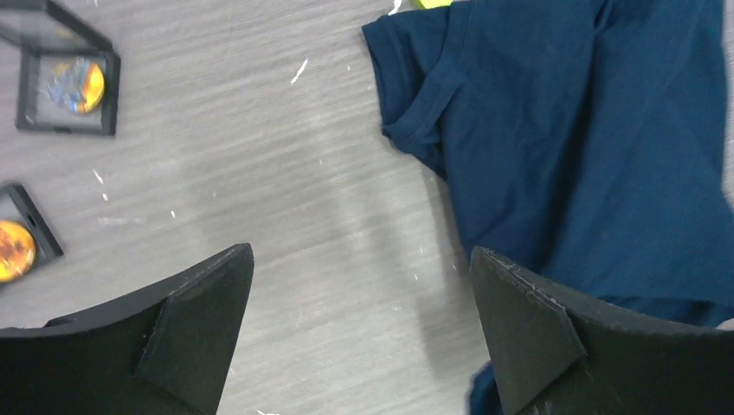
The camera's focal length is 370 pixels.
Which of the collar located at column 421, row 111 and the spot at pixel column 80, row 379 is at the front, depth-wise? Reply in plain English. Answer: Looks like the spot at pixel column 80, row 379.
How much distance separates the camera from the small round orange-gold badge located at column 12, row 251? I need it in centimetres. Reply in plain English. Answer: Close to 28.1 centimetres.
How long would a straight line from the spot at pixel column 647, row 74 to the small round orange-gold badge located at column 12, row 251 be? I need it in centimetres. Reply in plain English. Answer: About 51.7 centimetres.
